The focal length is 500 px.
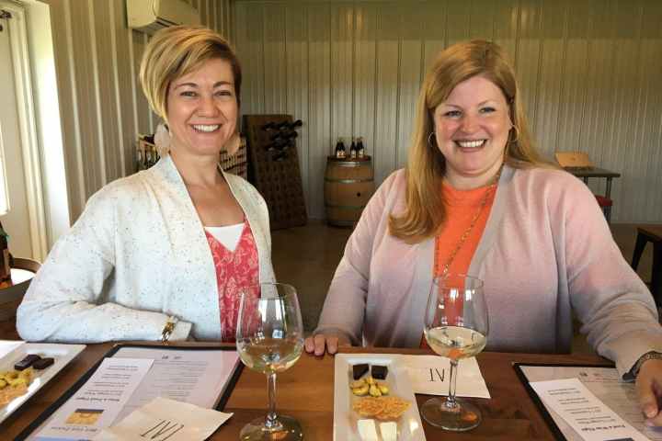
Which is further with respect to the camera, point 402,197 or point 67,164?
point 67,164

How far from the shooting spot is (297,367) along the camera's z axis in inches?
43.3

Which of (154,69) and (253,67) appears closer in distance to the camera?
(154,69)

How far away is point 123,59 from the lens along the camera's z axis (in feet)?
12.1

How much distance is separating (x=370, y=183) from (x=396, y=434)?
559 cm

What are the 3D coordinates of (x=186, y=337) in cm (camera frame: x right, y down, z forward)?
(-38, 31, 130)

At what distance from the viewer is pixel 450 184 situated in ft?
5.66

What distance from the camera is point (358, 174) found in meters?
6.28

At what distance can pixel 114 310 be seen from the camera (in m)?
1.25

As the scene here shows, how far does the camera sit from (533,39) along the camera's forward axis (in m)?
6.58

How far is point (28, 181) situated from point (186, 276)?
213 cm

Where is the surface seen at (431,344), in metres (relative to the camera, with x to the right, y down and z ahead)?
(0.19, 0.23, 0.91)

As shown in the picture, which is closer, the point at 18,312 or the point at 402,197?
the point at 18,312

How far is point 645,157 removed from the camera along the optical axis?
22.4 ft

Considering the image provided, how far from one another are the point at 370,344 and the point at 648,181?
22.1ft

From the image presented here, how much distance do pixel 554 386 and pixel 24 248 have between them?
3.02 meters

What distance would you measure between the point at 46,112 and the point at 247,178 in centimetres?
344

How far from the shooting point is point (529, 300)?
145cm

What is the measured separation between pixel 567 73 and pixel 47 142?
6317 mm

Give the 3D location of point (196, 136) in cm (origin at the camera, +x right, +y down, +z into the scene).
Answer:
(-41, -26, 151)

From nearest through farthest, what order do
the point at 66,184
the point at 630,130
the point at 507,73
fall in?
the point at 507,73
the point at 66,184
the point at 630,130

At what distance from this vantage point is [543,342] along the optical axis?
1.49m

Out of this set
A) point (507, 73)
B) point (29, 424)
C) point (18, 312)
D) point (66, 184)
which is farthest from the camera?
point (66, 184)
